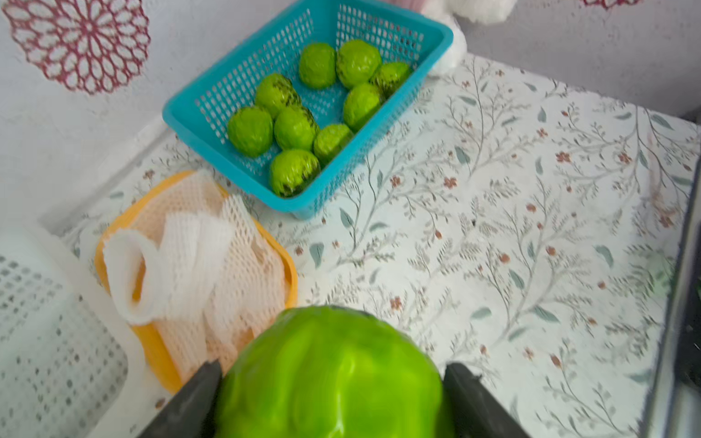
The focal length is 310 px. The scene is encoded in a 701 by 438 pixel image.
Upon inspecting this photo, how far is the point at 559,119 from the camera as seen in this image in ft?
1.546

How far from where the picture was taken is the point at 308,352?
0.075 meters

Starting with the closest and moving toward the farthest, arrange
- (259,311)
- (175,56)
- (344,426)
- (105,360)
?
(344,426) < (259,311) < (105,360) < (175,56)

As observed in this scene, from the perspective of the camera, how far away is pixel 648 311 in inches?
13.84

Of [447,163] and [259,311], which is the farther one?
[447,163]

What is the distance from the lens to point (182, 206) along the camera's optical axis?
36.5 cm

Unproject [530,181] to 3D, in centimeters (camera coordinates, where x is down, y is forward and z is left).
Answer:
(-4.9, 42.8, -24.4)

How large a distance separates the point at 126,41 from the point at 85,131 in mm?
143

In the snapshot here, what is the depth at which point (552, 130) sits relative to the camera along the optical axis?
463 millimetres

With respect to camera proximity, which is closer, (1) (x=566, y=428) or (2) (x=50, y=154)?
(1) (x=566, y=428)

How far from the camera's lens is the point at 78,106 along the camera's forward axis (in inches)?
16.72

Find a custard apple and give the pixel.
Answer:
[331,404]

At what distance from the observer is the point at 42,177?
1.396 feet

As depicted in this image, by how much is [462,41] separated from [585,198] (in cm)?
26.7

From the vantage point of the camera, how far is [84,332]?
373mm

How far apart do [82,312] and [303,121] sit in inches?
14.63

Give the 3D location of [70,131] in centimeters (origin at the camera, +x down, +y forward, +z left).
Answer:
(-12.3, 42.9, 41.6)

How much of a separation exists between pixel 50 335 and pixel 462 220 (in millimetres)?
544
